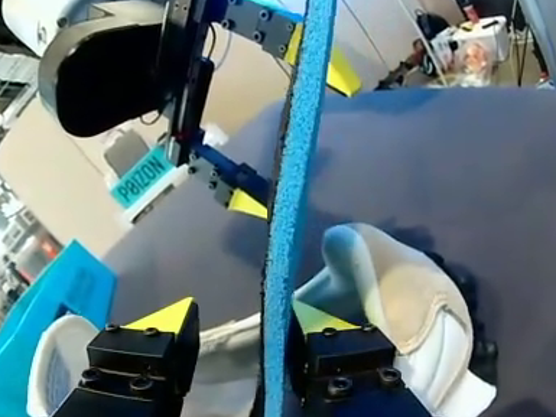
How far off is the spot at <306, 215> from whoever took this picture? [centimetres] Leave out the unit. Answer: 35.5
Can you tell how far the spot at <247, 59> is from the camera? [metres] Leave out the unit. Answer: 1.922
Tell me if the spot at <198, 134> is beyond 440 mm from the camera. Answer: No
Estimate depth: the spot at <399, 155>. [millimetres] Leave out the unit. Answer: 321
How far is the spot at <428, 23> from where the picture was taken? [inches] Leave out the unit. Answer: 72.7
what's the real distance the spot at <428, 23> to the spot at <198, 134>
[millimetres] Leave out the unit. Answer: 2466
